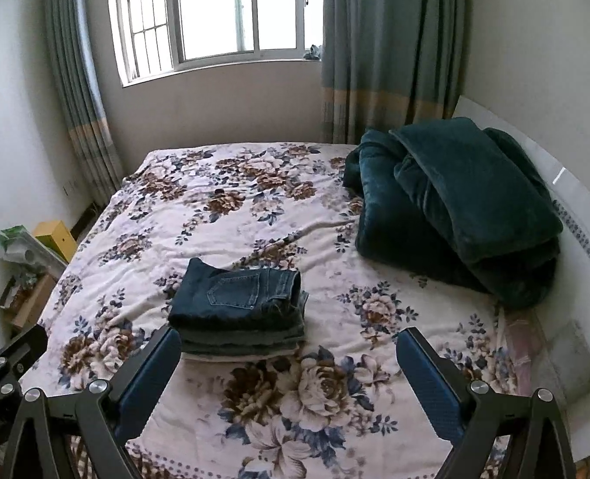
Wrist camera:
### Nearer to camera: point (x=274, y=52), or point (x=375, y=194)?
point (x=375, y=194)

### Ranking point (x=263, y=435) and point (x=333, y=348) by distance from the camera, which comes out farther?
point (x=333, y=348)

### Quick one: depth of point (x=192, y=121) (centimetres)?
162.2 centimeters

